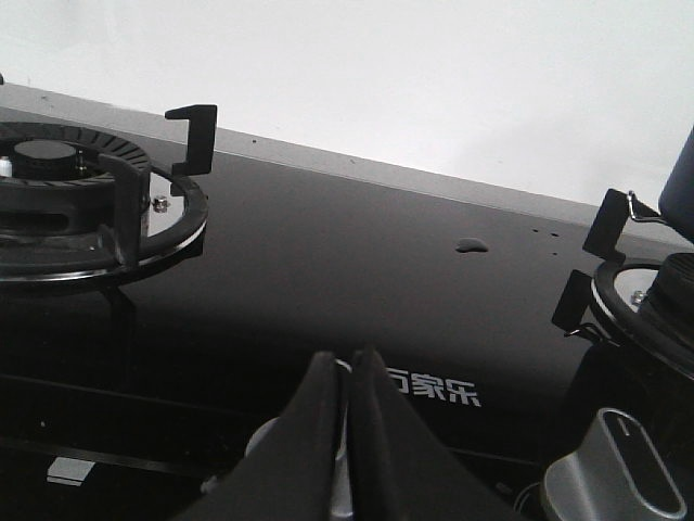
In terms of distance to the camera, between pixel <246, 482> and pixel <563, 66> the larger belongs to pixel <563, 66>.
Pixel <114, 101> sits fifty-three centimetres from the camera.
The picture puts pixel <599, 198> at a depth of fifty-eight centimetres.
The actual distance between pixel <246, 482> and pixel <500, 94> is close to fifty-three centimetres.
